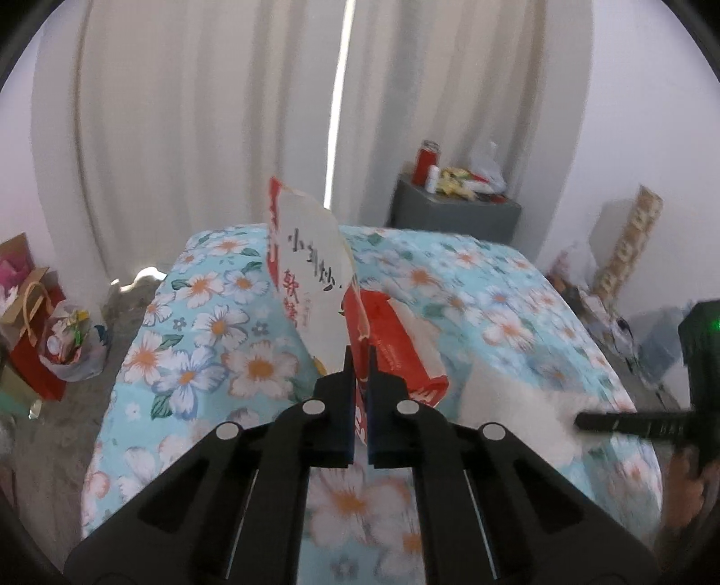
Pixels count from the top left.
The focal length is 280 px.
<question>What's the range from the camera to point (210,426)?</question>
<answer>Around 171 mm.</answer>
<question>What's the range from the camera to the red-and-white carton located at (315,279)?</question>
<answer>Around 143 mm.</answer>
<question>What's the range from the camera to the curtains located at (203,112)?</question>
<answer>Around 706 mm.</answer>
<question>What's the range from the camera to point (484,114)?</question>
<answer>Around 1077 mm.</answer>
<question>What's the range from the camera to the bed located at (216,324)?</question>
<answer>Around 254 mm.</answer>
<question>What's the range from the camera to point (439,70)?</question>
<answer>Around 893 mm.</answer>
